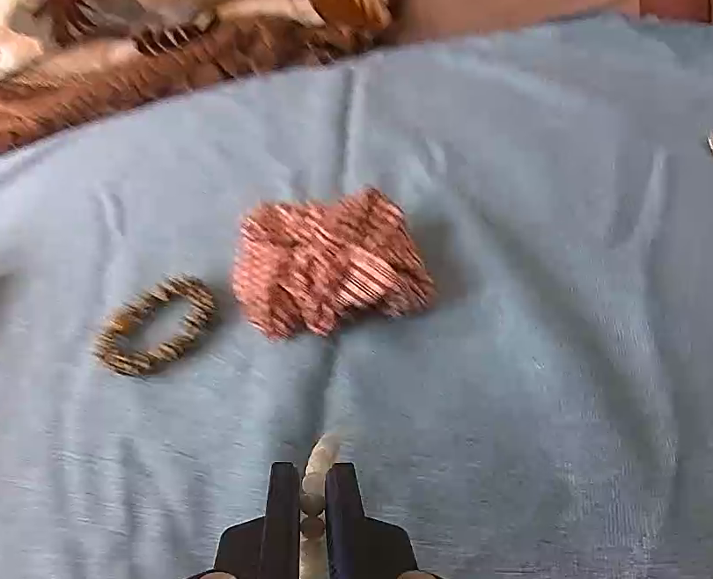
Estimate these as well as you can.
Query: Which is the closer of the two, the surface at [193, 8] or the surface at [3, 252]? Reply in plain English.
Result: The surface at [3, 252], it seems.
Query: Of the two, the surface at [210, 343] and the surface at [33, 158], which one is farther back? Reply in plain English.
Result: The surface at [33, 158] is further away.
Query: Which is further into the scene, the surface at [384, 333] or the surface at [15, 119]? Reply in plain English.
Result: The surface at [15, 119], it's more distant.
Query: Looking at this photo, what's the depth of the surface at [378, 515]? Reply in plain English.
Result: I'd say 6.8 in.
